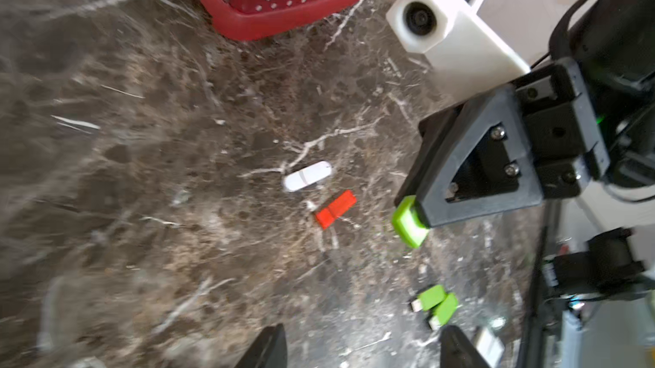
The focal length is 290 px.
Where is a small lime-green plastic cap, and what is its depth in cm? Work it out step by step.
Location: (408, 225)
Opposite edges: (400, 203), (419, 246)
Apparent size = sqrt((419 - 400)**2 + (246 - 203)**2) = 47 px
True size ~ 2.2 cm
Depth = focal length * true size / apparent size = 290 * 2.2 / 47 = 13.6 cm
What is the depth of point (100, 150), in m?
0.226
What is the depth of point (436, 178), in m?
0.141
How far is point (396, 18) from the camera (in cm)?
17.1
